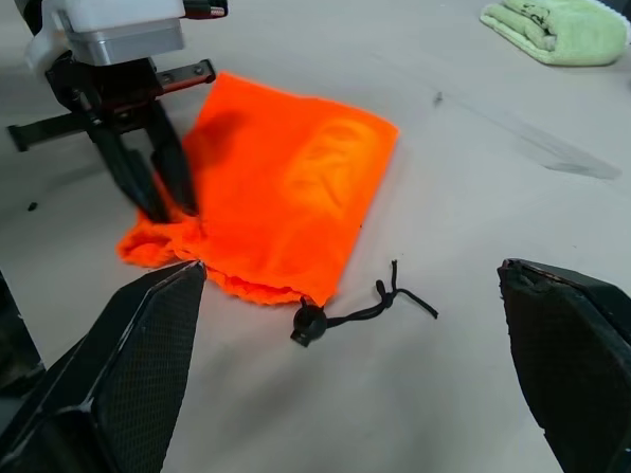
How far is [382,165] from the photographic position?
298 mm

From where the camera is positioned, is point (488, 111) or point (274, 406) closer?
point (274, 406)

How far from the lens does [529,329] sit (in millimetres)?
85

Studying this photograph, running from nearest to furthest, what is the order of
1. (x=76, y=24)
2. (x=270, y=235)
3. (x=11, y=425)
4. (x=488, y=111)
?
(x=11, y=425) < (x=76, y=24) < (x=270, y=235) < (x=488, y=111)

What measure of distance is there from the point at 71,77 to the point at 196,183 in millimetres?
88

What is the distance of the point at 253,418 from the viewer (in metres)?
0.176

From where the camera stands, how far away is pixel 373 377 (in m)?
0.195

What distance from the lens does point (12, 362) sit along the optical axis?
0.836 metres

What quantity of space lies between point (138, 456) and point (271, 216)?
0.188 meters

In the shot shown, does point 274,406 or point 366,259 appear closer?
point 274,406

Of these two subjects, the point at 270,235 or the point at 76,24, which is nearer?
the point at 76,24

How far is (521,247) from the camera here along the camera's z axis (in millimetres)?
268

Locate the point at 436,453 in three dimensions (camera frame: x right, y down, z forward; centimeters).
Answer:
(5.0, 8.9, 17.1)

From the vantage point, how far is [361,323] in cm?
21.5

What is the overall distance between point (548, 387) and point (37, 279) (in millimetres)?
234

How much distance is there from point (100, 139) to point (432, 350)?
8.42 inches

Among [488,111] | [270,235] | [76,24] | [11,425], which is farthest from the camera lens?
[488,111]

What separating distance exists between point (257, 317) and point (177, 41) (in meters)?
0.136

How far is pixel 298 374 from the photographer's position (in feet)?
0.630

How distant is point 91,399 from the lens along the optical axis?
0.055 metres

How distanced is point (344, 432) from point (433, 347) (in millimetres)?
64

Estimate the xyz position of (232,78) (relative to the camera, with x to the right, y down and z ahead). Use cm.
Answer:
(-6.6, -12.5, 32.9)

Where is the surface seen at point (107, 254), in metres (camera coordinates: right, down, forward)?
(-0.115, 0.010, 0.229)
